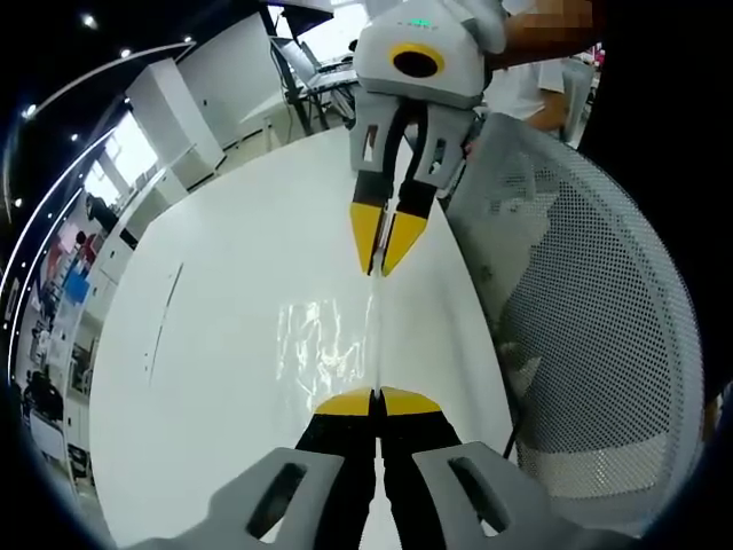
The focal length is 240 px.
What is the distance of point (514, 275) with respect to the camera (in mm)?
225

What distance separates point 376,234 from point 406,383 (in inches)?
5.99

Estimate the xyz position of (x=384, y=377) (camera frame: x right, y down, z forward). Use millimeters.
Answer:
(12, 105, 233)

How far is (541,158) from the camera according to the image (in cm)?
17.8

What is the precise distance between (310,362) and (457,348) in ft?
0.535

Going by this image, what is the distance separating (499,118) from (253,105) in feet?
15.645

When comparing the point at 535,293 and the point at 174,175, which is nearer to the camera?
the point at 535,293

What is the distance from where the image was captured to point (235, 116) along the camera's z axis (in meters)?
3.253

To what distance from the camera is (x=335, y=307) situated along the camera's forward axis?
11.64 inches

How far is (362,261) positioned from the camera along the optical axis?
0.172 metres

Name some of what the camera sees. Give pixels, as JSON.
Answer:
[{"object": "mesh chair", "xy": [597, 331]}, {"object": "clear plastic zip bag", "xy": [328, 350]}]

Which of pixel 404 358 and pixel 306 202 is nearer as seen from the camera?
pixel 404 358

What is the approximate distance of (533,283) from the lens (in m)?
0.200

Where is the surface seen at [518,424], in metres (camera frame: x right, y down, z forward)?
(0.143, 0.146, 0.171)

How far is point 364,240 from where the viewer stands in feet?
0.545

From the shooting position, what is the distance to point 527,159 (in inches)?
7.66

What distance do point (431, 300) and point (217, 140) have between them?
17.097 ft

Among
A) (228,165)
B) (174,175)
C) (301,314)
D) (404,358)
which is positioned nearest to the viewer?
(404,358)
